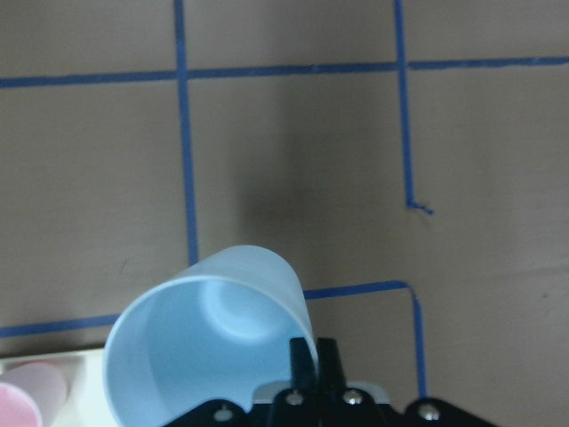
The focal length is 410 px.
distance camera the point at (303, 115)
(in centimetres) The camera is 45.6cm from the point at (303, 115).
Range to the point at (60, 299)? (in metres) The point at (60, 299) sits about 0.411m away.
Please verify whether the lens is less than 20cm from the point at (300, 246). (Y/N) N
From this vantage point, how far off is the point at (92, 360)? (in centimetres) 41.1cm from the camera.
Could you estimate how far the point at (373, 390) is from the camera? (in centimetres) Its depth is about 12.7cm.
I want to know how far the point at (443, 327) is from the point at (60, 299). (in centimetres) Best guess: 41.3cm.
